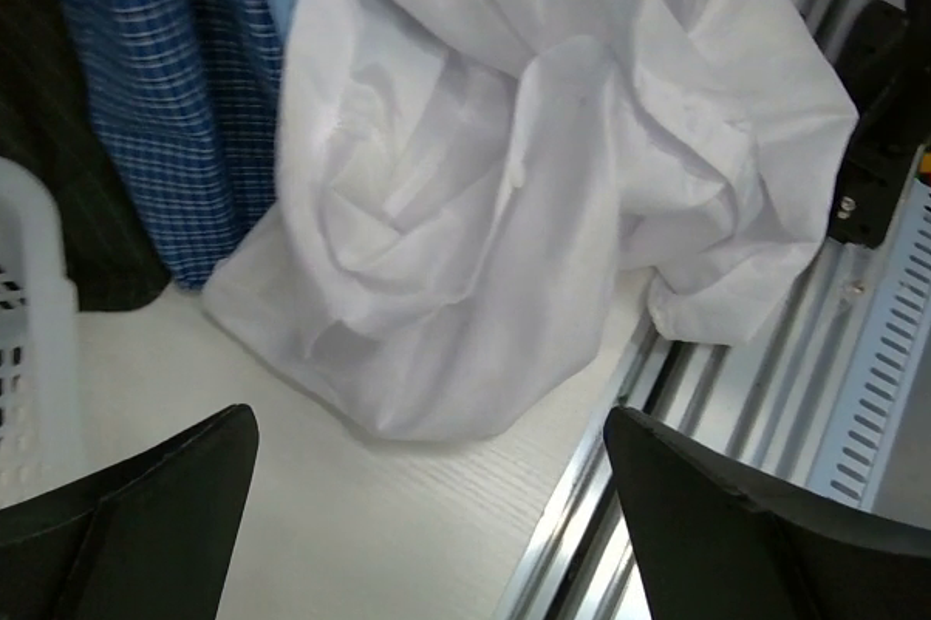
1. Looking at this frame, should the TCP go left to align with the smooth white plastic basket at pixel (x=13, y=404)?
yes
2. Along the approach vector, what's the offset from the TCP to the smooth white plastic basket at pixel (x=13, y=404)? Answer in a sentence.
Looking down the gripper's axis, the fingertips are behind the smooth white plastic basket at pixel (x=13, y=404) by 95 mm.
